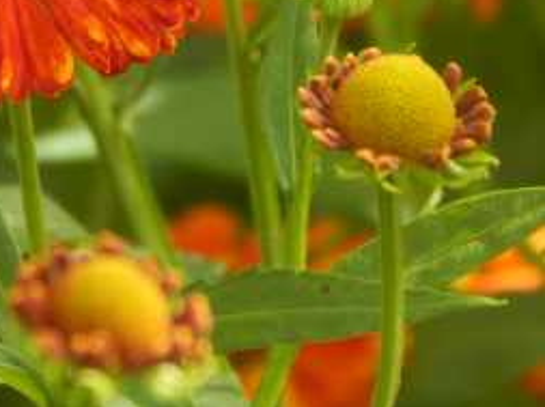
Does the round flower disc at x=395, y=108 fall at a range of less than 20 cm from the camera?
No.
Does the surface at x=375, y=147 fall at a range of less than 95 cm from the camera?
Yes.
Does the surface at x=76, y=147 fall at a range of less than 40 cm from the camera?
No.
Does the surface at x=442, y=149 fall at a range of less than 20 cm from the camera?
No.
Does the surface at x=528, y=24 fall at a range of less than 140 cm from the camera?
Yes.
